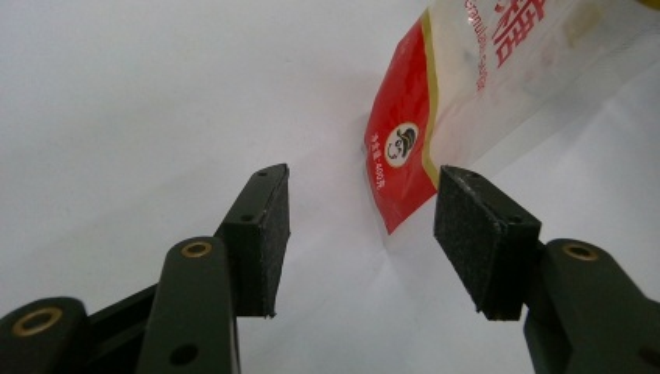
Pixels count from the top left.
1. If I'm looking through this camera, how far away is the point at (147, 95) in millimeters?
In this image, the depth of the point at (147, 95) is roughly 178 mm.
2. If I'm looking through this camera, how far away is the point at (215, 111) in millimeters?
In this image, the depth of the point at (215, 111) is roughly 184 mm.
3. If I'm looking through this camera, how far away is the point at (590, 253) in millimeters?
In this image, the depth of the point at (590, 253) is roughly 70 mm.
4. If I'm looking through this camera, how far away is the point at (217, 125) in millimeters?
In this image, the depth of the point at (217, 125) is roughly 181 mm.
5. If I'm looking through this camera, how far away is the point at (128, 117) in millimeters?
In this image, the depth of the point at (128, 117) is roughly 170 mm.
